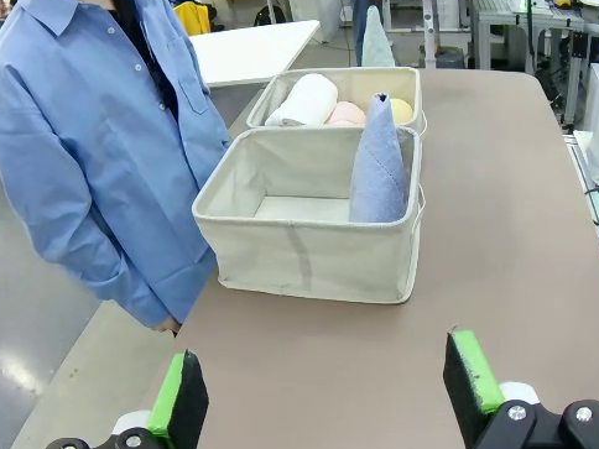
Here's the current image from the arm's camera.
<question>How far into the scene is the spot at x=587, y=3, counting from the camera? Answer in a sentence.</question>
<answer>Along the camera's viewing axis, the spot at x=587, y=3 is 161.4cm out.</answer>
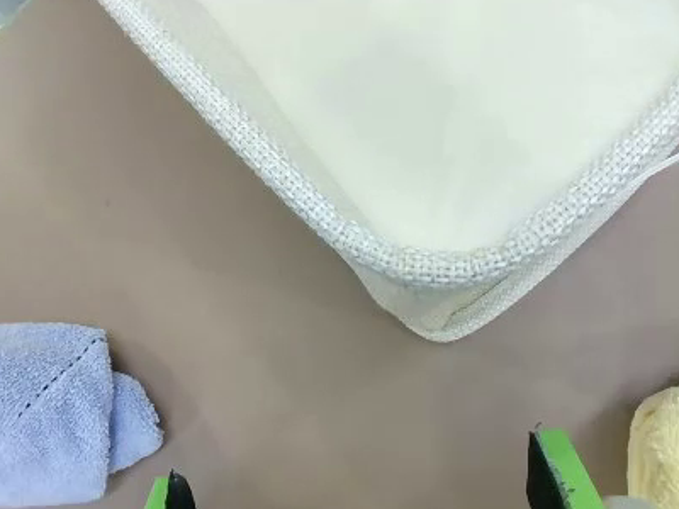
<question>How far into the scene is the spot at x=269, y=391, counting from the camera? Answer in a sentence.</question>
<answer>Along the camera's viewing axis, the spot at x=269, y=391 is 25.0cm out.</answer>
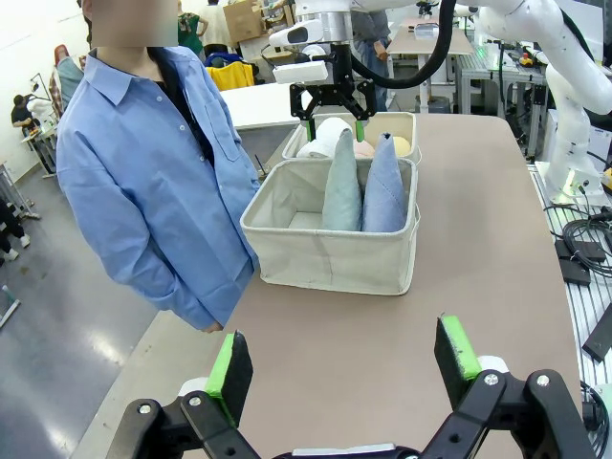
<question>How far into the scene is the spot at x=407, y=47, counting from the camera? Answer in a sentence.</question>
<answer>Along the camera's viewing axis, the spot at x=407, y=47 is 191.0cm out.</answer>
